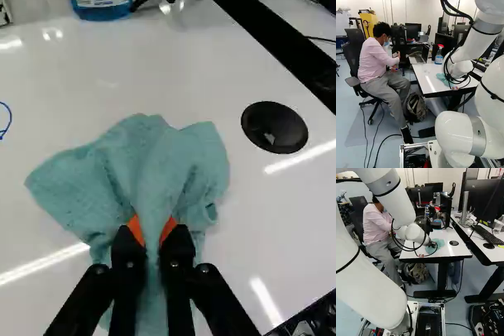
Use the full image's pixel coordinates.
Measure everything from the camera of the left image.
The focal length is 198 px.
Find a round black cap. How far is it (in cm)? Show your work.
Pixel: (276, 127)
Endpoints: (243, 112), (305, 143)
Size in the image = √((305 - 243)² + (143 - 112)²) = 69 px
Actual size ≈ 8.9 cm
Distance from the camera = focal length × actual size / size in the image = 198 × 8.9 / 69 = 25.5 cm
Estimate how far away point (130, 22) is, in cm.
36.2
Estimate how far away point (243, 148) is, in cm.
25.2
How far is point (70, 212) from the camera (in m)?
0.183
